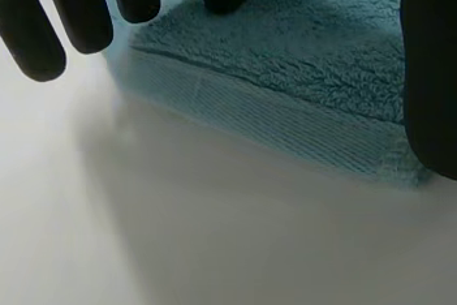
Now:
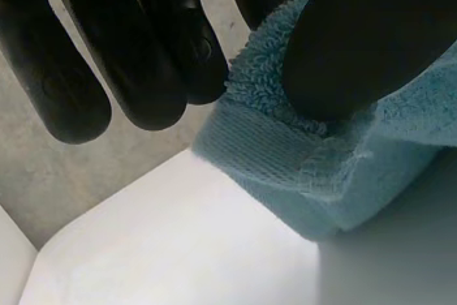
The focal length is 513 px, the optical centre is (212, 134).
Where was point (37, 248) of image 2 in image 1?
out of view
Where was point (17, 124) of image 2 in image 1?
out of view
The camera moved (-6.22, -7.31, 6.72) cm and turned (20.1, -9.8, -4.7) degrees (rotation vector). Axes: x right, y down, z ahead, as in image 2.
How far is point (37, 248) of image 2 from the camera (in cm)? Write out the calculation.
Same point in image 1: out of view, so can't triangulate
Estimated depth: about 64.6 cm
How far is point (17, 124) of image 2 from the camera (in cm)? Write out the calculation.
Same point in image 1: out of view, so can't triangulate
Estimated depth: about 61.4 cm
